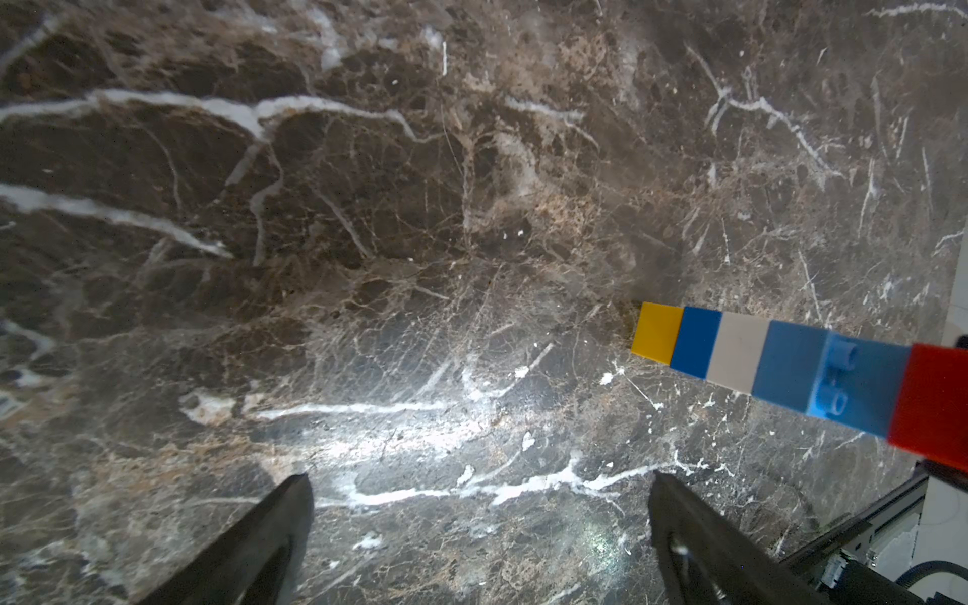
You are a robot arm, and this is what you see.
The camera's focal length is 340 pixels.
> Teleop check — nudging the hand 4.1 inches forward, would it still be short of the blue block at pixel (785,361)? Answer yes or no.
No.
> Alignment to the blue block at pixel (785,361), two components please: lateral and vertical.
Right by 4.9 inches, up by 0.3 inches.
